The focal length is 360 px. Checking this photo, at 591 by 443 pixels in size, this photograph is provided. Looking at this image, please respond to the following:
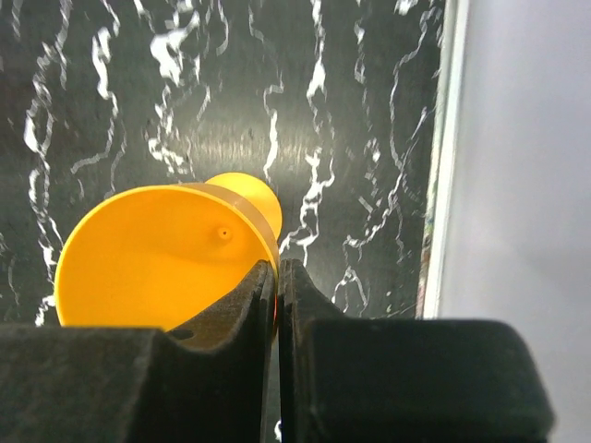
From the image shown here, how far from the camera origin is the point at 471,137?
0.335 metres

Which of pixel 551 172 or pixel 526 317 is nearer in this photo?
pixel 551 172

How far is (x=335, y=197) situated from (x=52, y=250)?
9.84 inches

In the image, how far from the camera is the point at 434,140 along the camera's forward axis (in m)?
0.330

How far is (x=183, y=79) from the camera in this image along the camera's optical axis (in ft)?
0.990

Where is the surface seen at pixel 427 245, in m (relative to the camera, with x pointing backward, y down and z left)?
(-0.345, 0.020, -0.124)

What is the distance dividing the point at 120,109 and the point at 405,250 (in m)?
0.280

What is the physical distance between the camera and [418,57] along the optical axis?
1.046ft

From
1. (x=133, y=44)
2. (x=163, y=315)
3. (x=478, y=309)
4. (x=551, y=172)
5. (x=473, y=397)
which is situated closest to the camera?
(x=473, y=397)

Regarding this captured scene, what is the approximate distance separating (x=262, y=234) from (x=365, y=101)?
0.770 feet

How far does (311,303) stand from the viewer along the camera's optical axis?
93mm

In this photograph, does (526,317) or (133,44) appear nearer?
(526,317)

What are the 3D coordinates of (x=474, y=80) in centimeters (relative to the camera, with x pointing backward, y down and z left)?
(-33.3, -13.4, -16.5)

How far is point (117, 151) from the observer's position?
30.4cm

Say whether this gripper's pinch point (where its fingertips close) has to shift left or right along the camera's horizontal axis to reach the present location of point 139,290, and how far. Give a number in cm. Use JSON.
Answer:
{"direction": "left", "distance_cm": 6.3}

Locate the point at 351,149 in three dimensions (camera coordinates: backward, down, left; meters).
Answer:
(-0.323, -0.067, -0.049)

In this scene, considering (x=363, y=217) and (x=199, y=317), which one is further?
(x=363, y=217)

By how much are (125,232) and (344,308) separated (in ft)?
0.780

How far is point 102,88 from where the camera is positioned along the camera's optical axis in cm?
29.6

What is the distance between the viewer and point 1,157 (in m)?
0.295

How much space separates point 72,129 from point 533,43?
0.369 meters

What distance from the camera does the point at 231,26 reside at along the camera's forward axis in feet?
0.985

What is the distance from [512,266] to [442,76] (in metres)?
0.175

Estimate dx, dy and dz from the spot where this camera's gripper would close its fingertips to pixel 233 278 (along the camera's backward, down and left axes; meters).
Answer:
(-0.056, 0.013, 0.028)

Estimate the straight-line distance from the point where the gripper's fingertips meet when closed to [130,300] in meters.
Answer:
0.068

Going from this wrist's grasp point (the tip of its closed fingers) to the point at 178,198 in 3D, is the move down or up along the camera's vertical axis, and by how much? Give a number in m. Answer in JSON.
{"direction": "up", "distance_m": 0.028}

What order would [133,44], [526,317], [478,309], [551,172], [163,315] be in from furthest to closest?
[478,309] → [133,44] → [526,317] → [551,172] → [163,315]
